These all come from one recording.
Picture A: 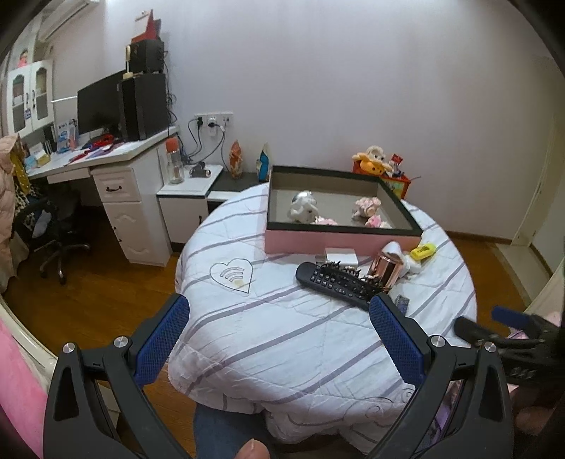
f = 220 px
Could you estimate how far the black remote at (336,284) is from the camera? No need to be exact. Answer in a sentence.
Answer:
The scene depth at the black remote at (336,284) is 29 centimetres.
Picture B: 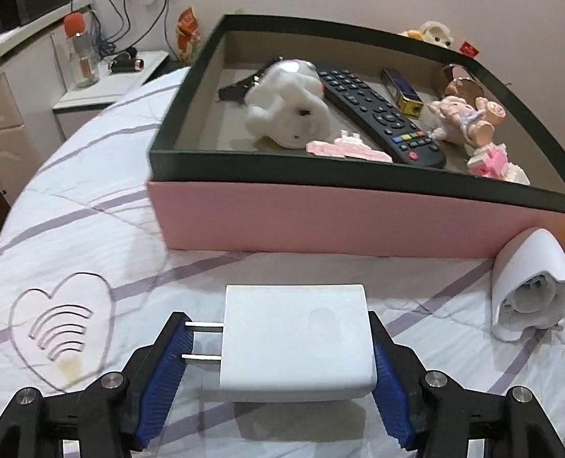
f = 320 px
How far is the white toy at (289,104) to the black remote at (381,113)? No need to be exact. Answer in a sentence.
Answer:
The actual distance between the white toy at (289,104) and the black remote at (381,113) is close to 9 centimetres.
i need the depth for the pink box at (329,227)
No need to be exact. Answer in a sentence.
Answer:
From the lens, the pink box at (329,227) is about 14 centimetres away.
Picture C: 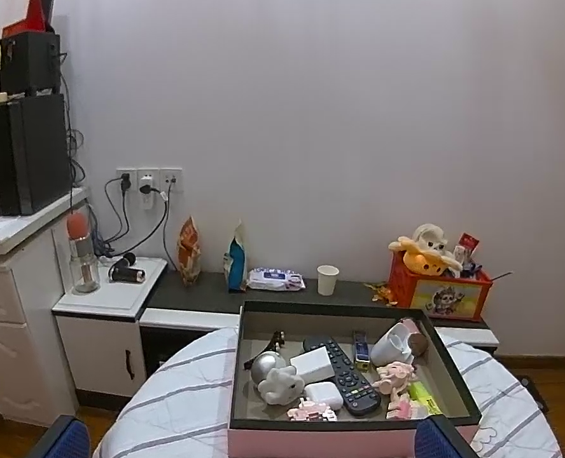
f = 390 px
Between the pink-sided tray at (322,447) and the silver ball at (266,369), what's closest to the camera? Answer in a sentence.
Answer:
Measured from the camera, the closer of the pink-sided tray at (322,447) and the silver ball at (266,369) is the pink-sided tray.
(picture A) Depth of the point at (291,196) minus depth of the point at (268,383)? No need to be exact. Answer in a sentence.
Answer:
Compared with the point at (268,383), the point at (291,196) is farther from the lens by 30 centimetres.
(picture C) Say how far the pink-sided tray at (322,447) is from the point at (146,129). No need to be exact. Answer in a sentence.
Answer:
The distance from the pink-sided tray at (322,447) to the point at (146,129) is 121 centimetres.
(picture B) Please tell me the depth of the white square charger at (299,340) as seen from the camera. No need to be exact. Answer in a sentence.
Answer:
The white square charger at (299,340) appears at a camera distance of 9 centimetres.
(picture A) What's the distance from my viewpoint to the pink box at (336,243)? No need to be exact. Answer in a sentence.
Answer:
In camera coordinates, the pink box at (336,243) has a depth of 34 centimetres.
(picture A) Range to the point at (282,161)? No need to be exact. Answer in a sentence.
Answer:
The distance between the lens and the point at (282,161) is 132 centimetres.
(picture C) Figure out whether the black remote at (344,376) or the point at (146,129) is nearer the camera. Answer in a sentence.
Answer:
Looking at the point at (146,129) and the black remote at (344,376), the camera sits closer to the black remote at (344,376).
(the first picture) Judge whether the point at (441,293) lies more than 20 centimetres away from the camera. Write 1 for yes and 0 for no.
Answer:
1
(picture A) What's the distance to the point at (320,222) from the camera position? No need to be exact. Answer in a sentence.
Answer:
The camera is separated from the point at (320,222) by 37 centimetres.
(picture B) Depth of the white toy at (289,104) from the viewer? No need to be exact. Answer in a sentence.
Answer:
Seen from the camera, the white toy at (289,104) lies at a depth of 17 centimetres.
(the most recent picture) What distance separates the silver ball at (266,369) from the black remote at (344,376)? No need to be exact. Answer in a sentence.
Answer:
Measured in 3D, the distance from the silver ball at (266,369) to the black remote at (344,376) is 11 centimetres.
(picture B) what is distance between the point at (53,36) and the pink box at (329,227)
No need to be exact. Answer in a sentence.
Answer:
The distance separating the point at (53,36) and the pink box at (329,227) is roughly 107 centimetres.
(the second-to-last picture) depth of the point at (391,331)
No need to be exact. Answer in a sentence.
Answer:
Looking through the camera, the point at (391,331) is about 13 centimetres away.
